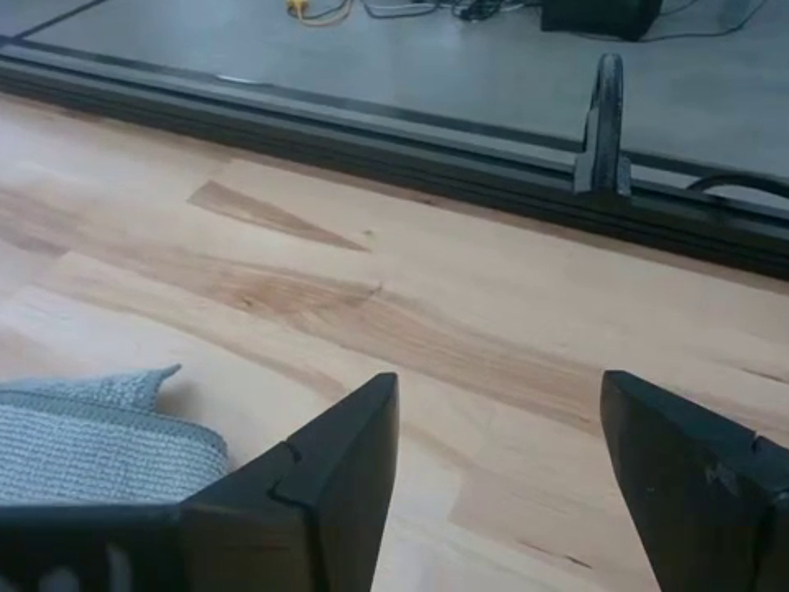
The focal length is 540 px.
Query: Compute the depth of the grey cloth near (28, 441) in camera coordinates. (in inches)
Result: 6.3 inches
Query: Work out how far left or right the grey cloth near (28, 441) is from the claw. (in inches)
Result: left: 5.4 inches
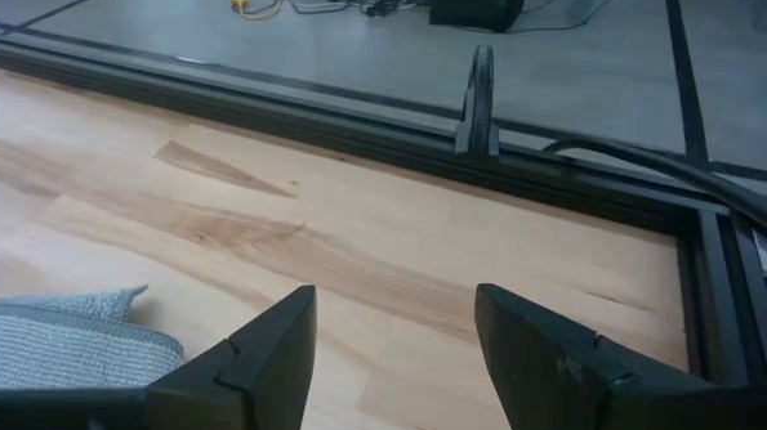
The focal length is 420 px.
Query: Compute the depth of the grey cloth near (23, 341) in camera coordinates. (in inches)
Result: 6.4 inches
Query: Work out how far left or right the grey cloth near (23, 341) is from the claw. (in inches)
Result: left: 5.5 inches
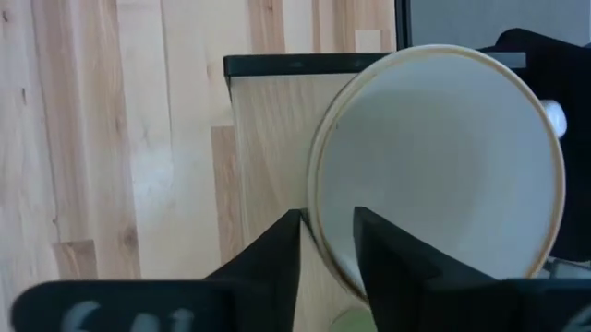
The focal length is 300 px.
Query: Compute the depth of the mug in camera coordinates. (in inches)
Result: 5.1 inches
Query: Work out how far left or right the mug is from the claw. (in inches)
Result: right: 1.9 inches
